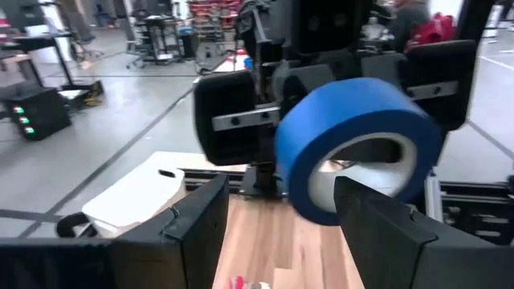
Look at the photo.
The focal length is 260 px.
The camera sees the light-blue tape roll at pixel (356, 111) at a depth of 8.8 cm.
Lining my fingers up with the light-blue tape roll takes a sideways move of 2.3 cm to the right.
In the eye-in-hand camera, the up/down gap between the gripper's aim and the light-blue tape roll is 3.7 cm up.
